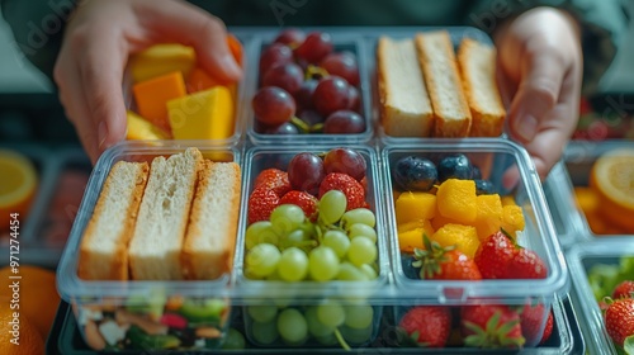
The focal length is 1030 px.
<question>Estimate how far the red strawberry at x=491, y=326 lies from the yellow mango piece at x=203, y=114 in the physical scene. Use a full sentence.</question>
<answer>From the yellow mango piece at x=203, y=114 to the red strawberry at x=491, y=326 it is 225 millimetres.</answer>
<question>Estimate how far the white bread sandwich at x=164, y=217 lies from the blueberry at x=415, y=174 in the physical scene. Use a full sentence.</question>
<answer>From the blueberry at x=415, y=174 to the white bread sandwich at x=164, y=217 it is 144 millimetres.</answer>
<question>Estimate how far the point at x=335, y=110 lies from the point at x=490, y=52 in the physical scene. Use a full sentence.</question>
<answer>From the point at x=490, y=52 to the point at x=335, y=110 it is 131 millimetres.</answer>
<question>Estimate how far the point at x=549, y=67 lies from the point at x=95, y=303 in the physical scene. Use a full sentence.</question>
<answer>From the point at x=95, y=303 to the point at x=549, y=67 it is 325 millimetres.</answer>
<question>I'd like the distance from the camera to the red strawberry at x=491, y=326. Use a full sentence.</question>
<answer>The range from the camera to the red strawberry at x=491, y=326 is 508 millimetres.</answer>
<question>depth from camera for the white bread sandwich at x=164, y=217
Use a full sentence.</question>
<answer>By my estimate, the white bread sandwich at x=164, y=217 is 530 millimetres from the camera.</answer>
<question>How far does the yellow mango piece at x=203, y=114 lie from the point of view of this shot? Use a full sentence.</question>
<answer>Measured from the camera, the yellow mango piece at x=203, y=114 is 625 millimetres away.</answer>
<question>Would you say the blueberry at x=415, y=174 or the point at x=95, y=303 is farther from the camera? Use a full sentence.</question>
<answer>Of the blueberry at x=415, y=174 and the point at x=95, y=303, the one sitting further away is the blueberry at x=415, y=174.</answer>
